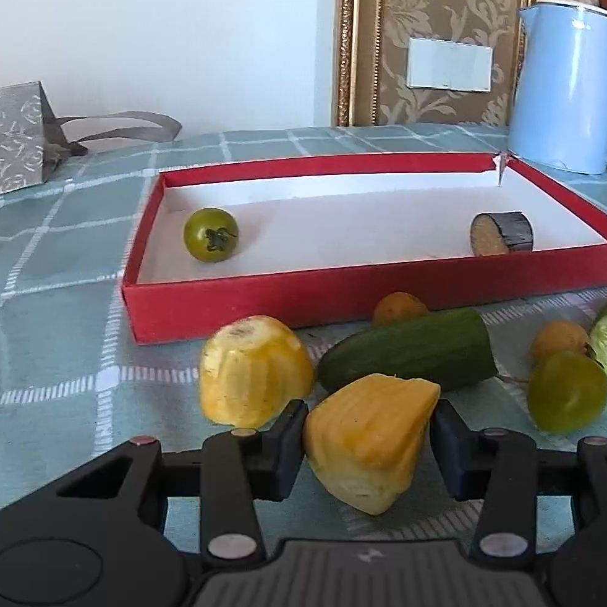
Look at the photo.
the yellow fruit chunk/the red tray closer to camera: the yellow fruit chunk
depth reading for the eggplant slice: 10.8 inches
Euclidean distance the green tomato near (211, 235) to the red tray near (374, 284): 4.2 inches
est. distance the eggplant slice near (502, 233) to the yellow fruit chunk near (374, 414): 7.2 inches
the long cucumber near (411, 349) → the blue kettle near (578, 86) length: 20.1 inches
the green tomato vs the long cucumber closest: the long cucumber
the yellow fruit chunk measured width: 1.3 inches
